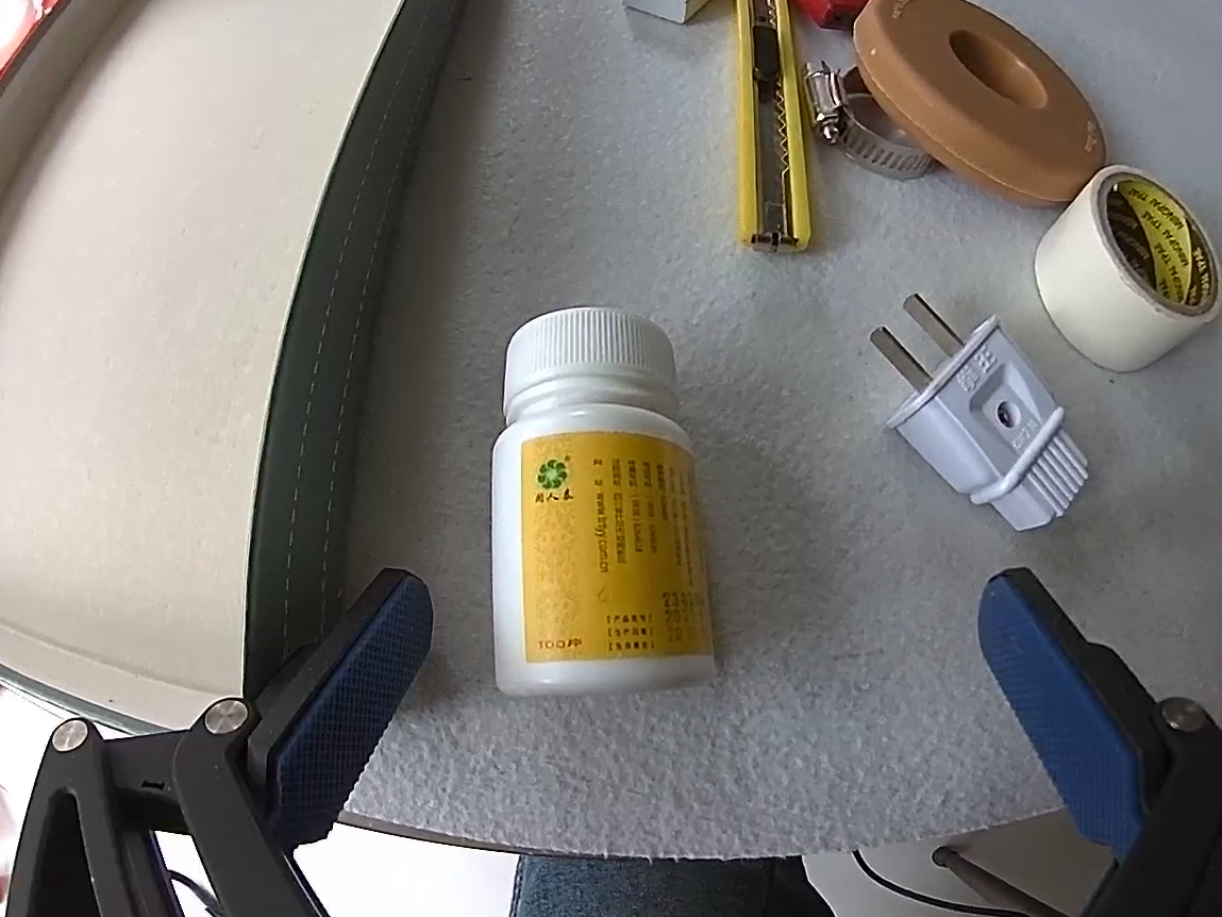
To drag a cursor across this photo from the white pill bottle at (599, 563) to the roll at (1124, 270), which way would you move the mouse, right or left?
Right.
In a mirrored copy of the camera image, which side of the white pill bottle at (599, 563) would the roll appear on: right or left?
Left.
